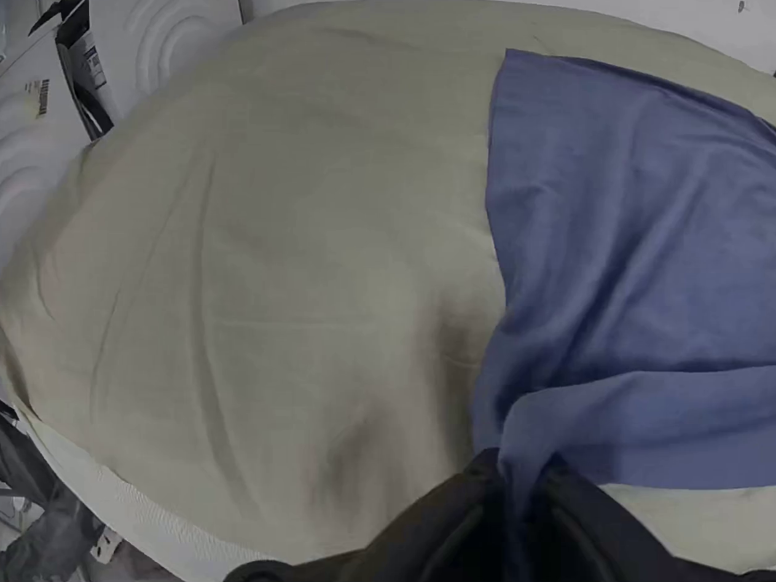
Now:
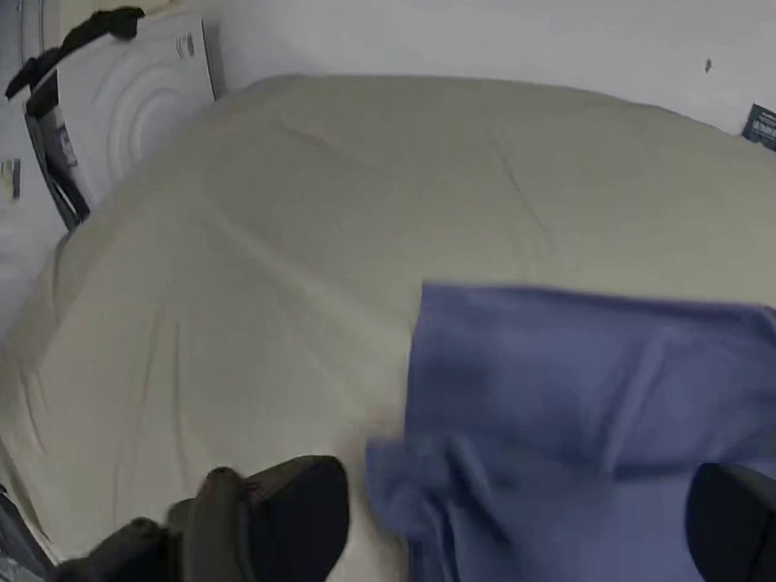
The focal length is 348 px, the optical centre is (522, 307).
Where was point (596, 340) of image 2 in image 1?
[638, 163]
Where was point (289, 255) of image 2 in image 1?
[336, 98]
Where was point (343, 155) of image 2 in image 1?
[386, 40]
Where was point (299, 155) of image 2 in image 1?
[342, 42]
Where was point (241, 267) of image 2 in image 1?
[285, 110]
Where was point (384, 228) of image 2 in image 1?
[430, 79]
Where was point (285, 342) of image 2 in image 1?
[327, 150]
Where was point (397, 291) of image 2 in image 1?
[444, 115]
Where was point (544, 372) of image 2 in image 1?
[589, 175]
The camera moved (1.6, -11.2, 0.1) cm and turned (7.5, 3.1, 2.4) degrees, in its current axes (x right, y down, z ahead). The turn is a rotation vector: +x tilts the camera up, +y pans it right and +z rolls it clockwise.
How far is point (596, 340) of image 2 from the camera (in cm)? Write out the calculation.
Match in image 1: (638, 163)
Lens distortion: too large to triangulate
Estimated depth ≈ 27.3 cm
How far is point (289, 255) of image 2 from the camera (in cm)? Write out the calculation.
Match in image 1: (336, 98)
Lens distortion: too large to triangulate
Estimated depth ≈ 28.3 cm
